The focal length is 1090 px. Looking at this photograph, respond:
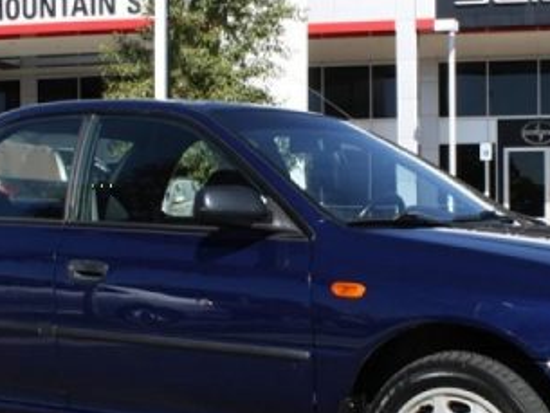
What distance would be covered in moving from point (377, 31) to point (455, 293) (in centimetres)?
2693

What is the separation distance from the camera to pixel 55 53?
3249 centimetres

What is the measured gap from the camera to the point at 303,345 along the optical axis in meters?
3.91

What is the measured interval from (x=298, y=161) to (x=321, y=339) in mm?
882

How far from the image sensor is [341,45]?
3205 cm

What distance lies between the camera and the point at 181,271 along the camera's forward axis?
4.20 metres

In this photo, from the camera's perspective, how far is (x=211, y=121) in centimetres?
446

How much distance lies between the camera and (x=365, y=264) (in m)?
3.85

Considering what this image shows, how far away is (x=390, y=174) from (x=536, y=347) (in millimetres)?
1394

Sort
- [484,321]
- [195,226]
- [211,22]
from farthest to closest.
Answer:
[211,22] → [195,226] → [484,321]

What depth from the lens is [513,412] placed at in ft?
11.6

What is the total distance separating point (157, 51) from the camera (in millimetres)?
15818

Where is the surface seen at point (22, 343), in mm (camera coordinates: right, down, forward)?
(-1072, 583, 4627)

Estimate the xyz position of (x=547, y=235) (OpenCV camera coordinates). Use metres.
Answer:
(1.07, 0.11, 4.24)

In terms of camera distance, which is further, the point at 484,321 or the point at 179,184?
the point at 179,184

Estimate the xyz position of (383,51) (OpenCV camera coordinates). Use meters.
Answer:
(3.26, -4.66, 32.85)

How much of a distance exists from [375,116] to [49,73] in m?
10.8

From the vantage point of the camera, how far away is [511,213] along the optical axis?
16.0 feet

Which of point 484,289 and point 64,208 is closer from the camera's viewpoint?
point 484,289

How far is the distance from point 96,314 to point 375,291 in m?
1.23

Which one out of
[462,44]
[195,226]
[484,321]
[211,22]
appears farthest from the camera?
[462,44]

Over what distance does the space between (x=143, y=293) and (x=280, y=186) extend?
0.69 metres

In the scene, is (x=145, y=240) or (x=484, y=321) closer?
(x=484, y=321)
